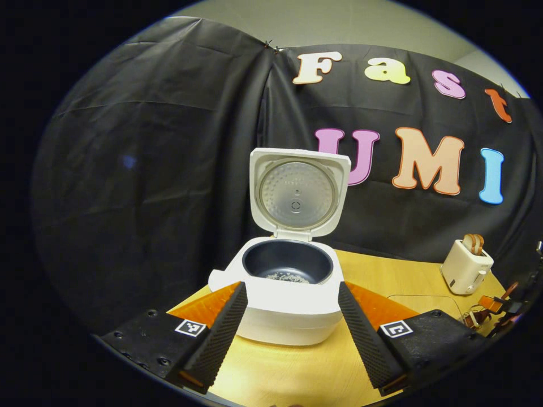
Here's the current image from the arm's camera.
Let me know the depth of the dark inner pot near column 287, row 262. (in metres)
approx. 0.447 m
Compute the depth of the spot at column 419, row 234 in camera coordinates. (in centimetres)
approx. 60.4 cm
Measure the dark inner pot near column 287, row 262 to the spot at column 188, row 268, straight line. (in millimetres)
approx. 461 mm
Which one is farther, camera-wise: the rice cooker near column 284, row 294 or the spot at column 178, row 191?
the spot at column 178, row 191
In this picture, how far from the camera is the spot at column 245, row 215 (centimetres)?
approx. 88.7 cm
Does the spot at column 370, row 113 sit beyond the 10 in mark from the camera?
yes
